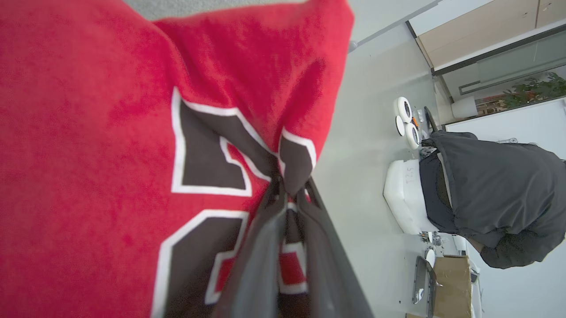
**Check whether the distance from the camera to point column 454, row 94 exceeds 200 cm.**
yes

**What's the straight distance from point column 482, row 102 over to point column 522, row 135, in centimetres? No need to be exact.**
125 cm

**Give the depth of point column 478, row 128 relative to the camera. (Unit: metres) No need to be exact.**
2.51 m

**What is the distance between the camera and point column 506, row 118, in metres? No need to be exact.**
2.36 m

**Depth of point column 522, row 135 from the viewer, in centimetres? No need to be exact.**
220 cm

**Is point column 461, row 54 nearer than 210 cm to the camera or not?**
no

